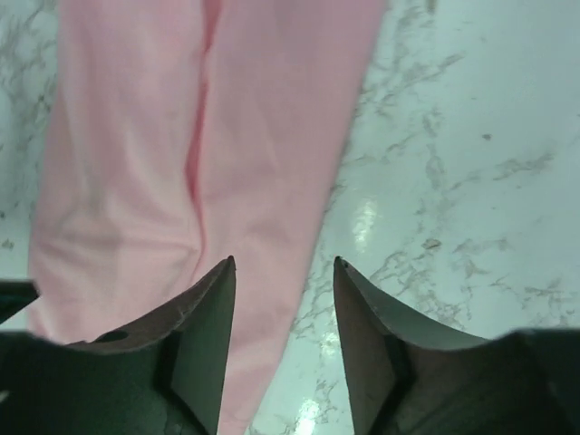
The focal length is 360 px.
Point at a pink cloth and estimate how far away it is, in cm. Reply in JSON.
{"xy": [200, 121], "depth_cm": 25.7}
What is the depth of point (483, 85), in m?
0.234
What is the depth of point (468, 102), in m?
0.236
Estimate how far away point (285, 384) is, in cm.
29.1
